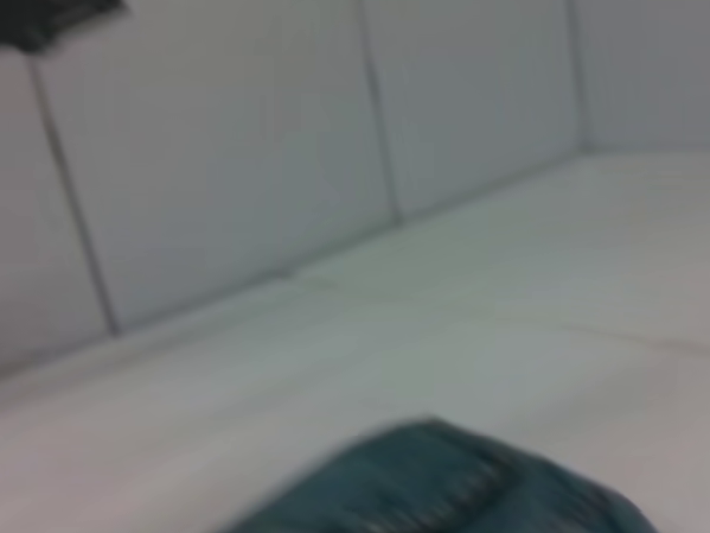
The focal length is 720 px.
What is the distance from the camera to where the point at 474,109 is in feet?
3.062

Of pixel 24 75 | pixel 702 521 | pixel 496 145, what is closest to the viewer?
pixel 702 521

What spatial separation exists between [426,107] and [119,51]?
36.8 cm

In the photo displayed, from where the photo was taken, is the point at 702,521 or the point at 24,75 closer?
the point at 702,521

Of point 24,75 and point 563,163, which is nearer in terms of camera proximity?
point 24,75

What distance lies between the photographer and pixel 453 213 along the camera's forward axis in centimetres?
94.0

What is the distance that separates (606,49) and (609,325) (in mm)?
574

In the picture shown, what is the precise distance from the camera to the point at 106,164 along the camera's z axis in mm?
726

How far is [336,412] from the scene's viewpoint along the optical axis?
1.562 ft

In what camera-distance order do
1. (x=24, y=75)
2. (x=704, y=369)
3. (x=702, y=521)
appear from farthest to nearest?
1. (x=24, y=75)
2. (x=704, y=369)
3. (x=702, y=521)

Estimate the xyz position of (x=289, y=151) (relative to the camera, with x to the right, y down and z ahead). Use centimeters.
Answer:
(-7.4, -13.1, 81.7)

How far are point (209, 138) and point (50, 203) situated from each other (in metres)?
0.171

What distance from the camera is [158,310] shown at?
2.532 feet

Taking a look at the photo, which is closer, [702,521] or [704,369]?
[702,521]

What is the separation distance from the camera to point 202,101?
76.2 centimetres

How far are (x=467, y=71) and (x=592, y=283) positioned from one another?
16.34 inches

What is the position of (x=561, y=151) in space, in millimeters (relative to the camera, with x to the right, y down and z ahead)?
(290, -162, 1010)

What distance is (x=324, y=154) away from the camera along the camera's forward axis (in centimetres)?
83.9

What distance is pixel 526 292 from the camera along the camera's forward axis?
2.012 ft

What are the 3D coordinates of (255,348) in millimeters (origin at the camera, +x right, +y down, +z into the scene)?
(-88, 72, 635)

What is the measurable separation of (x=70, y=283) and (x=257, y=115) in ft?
0.862

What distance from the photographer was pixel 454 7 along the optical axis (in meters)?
0.893

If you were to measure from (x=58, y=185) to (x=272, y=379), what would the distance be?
31.7cm
